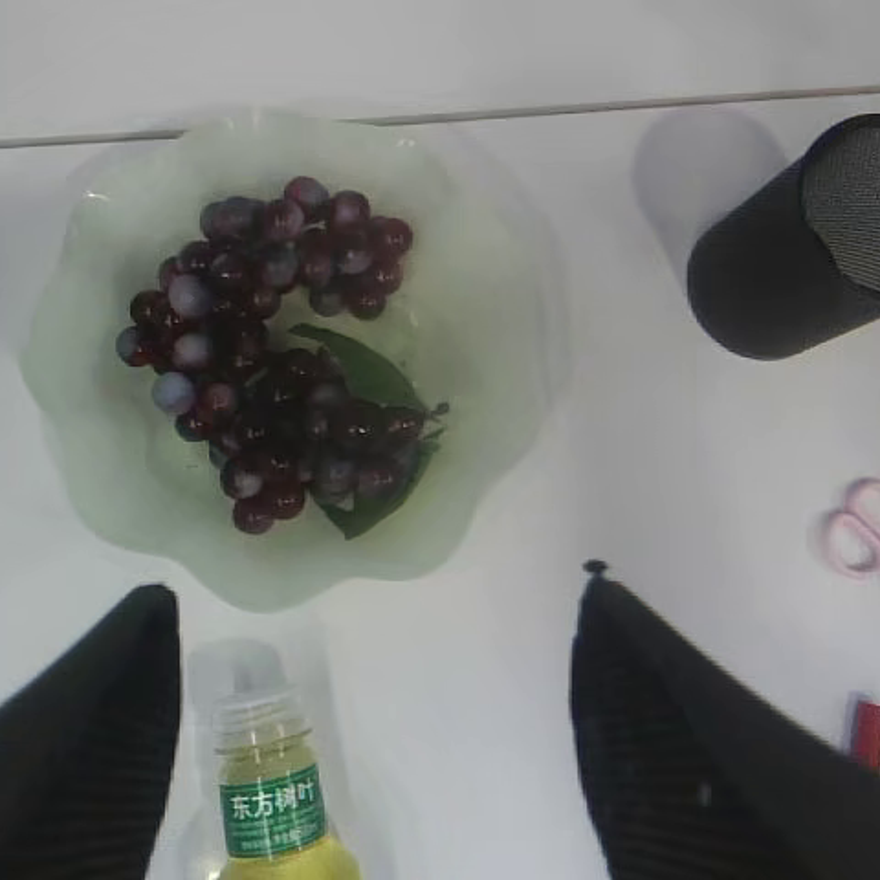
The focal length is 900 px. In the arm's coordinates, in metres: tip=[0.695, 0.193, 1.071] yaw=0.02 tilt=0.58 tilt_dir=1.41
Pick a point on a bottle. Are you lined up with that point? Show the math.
Bottle: pixel (263, 780)
Spot straight below the gripper: (291, 608)
Error right in the picture: about -0.008 m
Error up in the picture: about -0.065 m
Picture right, in the arm's axes = (cos(yaw), sin(yaw)) = (cos(0.02), sin(0.02)) = (1.000, 0.020)
Picture up, in the arm's axes = (-sin(yaw), cos(yaw)) = (-0.020, 1.000)
Move = error right * picture right + error up * picture up = -0.008 * (1.000, 0.020) + (-0.065) * (-0.020, 1.000) = (-0.007, -0.065) m
New position = tip + move = (0.695, 0.193) + (-0.007, -0.065) = (0.688, 0.128) m
Length of the move = sqrt((-0.007)^2 + (-0.065)^2) = 0.065 m
Lined up (within 0.02 m)? 0.065 >= 0.02, so no
